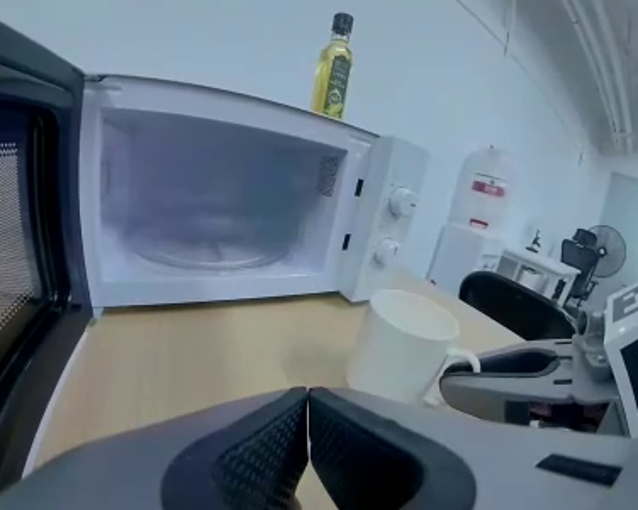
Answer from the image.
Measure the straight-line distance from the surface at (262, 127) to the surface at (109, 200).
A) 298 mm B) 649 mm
A) 298 mm
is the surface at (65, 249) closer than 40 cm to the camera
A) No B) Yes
B) Yes
